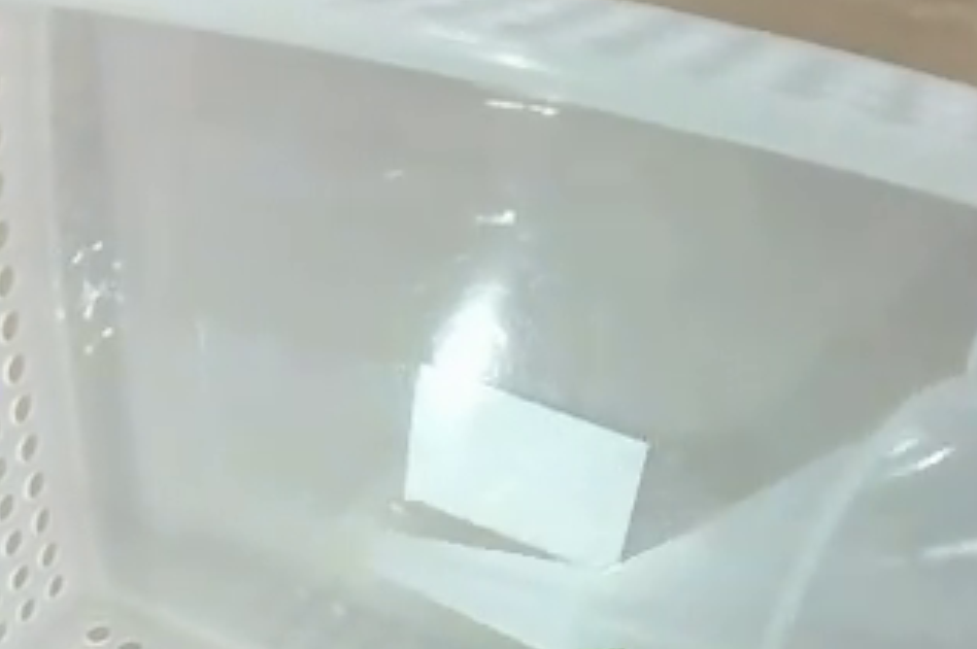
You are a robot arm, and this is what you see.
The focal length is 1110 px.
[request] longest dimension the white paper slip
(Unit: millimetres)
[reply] about 51mm
